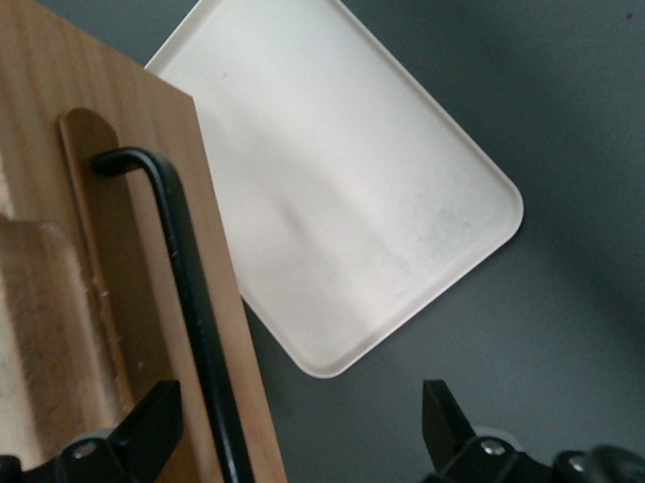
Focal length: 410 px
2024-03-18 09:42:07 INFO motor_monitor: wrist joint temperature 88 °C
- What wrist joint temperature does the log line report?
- The log line reports a wrist joint temperature of 88 °C.
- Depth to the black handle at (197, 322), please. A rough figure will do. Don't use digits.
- One hundred fifty-nine millimetres.
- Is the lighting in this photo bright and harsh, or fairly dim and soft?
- Fairly dim and soft
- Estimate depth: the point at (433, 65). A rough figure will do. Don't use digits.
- Three hundred eighty millimetres.
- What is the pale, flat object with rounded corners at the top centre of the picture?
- A white tray
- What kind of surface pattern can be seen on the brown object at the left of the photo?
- It has a wood grain pattern.
